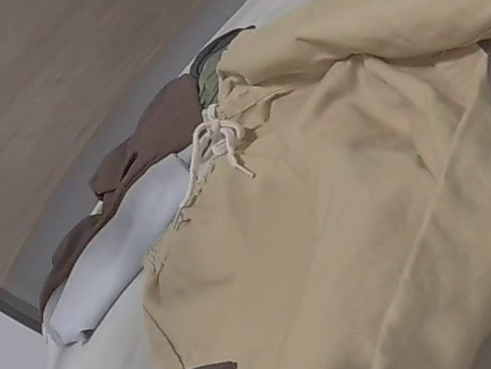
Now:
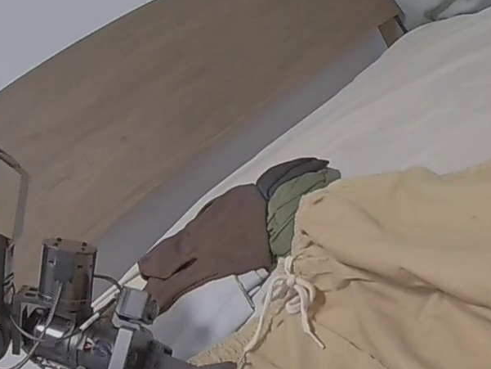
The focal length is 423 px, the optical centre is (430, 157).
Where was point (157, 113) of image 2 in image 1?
[85, 46]
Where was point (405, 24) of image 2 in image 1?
out of view
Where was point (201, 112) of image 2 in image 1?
[130, 33]
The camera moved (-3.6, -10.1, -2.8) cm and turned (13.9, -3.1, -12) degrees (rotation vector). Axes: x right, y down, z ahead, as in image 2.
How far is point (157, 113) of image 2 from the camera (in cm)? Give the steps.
Same point in image 1: (85, 46)
Lens distortion: too large to triangulate
Depth ≈ 92.2 cm
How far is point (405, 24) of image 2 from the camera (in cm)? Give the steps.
Same point in image 1: out of view, so can't triangulate
Depth ≈ 146.8 cm
